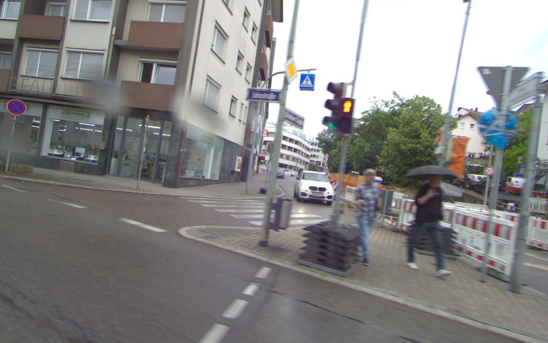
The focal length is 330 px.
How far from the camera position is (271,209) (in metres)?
6.39

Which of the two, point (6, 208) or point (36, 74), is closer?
point (6, 208)

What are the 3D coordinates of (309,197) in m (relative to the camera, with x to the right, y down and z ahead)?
(1.94, 1.33, 17.82)

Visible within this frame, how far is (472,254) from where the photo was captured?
7428mm

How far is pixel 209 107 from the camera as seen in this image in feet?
63.0

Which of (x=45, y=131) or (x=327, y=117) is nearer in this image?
(x=327, y=117)

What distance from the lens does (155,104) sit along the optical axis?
1566 centimetres

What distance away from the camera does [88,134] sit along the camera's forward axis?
30.1 m

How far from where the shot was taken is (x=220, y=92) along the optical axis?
65.6ft

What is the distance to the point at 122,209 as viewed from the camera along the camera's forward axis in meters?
8.76

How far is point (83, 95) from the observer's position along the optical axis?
1658 centimetres

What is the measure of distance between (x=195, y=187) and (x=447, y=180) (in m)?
13.9

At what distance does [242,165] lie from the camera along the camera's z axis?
1086 inches

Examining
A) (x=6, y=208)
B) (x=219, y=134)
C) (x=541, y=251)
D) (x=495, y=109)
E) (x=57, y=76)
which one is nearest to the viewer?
(x=495, y=109)

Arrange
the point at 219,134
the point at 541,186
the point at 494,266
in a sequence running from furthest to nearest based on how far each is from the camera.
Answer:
the point at 541,186 > the point at 219,134 > the point at 494,266

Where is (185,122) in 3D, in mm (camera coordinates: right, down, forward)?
(-4329, -2281, 16161)

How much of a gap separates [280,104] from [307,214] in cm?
687

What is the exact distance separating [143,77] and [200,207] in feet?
37.9

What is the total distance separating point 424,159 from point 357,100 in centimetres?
2791

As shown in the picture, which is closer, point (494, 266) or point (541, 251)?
point (494, 266)

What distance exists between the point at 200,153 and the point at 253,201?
856cm

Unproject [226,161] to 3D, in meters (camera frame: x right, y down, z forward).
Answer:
(-3.25, -0.68, 22.58)

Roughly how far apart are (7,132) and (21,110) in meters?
13.5
